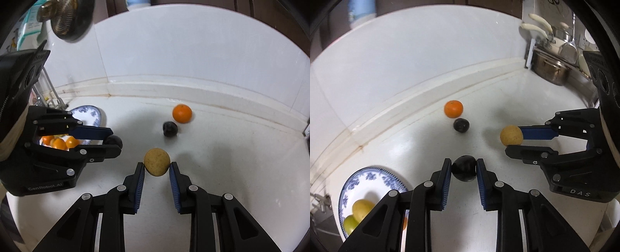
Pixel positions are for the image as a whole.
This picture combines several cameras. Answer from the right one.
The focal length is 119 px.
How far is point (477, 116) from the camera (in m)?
0.265
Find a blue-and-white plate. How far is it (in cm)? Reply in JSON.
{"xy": [368, 178], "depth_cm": 16.1}
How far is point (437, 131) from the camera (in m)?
0.242
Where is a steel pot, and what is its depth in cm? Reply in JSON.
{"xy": [548, 69], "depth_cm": 36.9}
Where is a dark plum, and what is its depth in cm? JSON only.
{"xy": [464, 169], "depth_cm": 11.7}
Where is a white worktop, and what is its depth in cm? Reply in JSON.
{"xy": [504, 97], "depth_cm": 31.3}
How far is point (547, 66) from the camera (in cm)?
36.4
